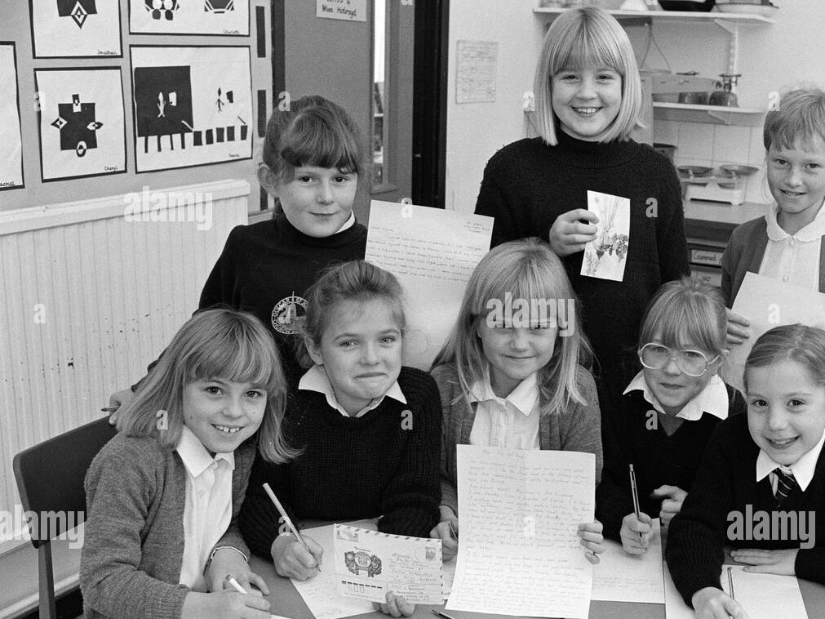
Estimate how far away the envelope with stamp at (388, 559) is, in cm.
136.6
